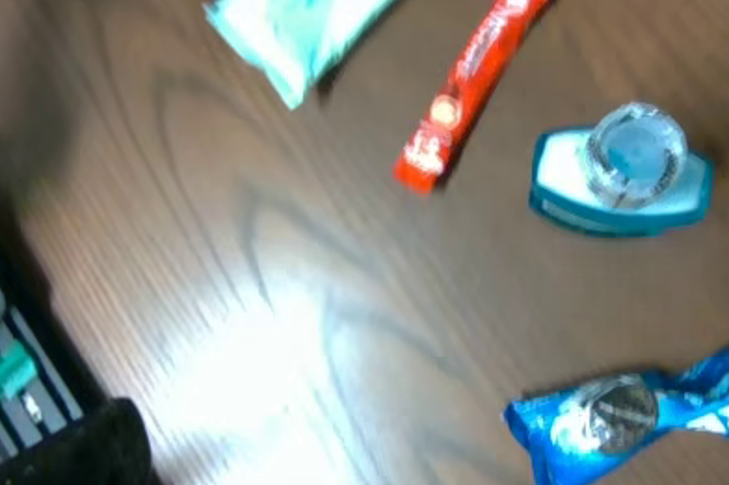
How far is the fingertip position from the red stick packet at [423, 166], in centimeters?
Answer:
28.4 cm
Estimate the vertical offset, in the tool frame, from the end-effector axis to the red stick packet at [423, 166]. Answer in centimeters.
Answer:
Down: 5.7 cm
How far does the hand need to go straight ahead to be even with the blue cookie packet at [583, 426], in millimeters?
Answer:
174 mm
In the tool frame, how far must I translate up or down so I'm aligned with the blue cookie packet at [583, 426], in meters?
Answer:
Down: 0.166 m
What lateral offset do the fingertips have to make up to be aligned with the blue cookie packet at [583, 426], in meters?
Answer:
Right: 0.080 m
